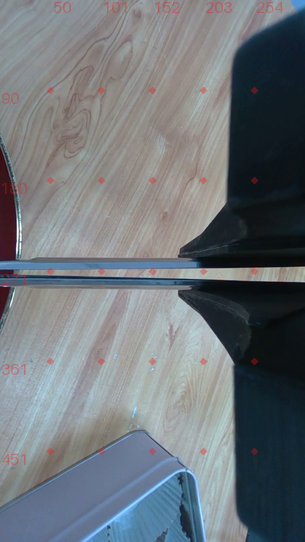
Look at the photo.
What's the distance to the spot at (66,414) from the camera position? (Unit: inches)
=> 7.9
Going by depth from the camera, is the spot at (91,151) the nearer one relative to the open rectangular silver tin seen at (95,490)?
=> no
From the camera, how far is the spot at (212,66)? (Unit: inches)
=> 11.8
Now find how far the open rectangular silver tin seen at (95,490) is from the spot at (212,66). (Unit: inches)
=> 15.9
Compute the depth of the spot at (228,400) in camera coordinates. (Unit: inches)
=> 11.7
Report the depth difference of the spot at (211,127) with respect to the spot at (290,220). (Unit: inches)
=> 10.2
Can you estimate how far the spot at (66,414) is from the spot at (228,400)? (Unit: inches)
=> 7.1
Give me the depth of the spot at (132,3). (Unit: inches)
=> 9.5
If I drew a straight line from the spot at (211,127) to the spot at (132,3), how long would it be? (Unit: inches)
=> 5.0
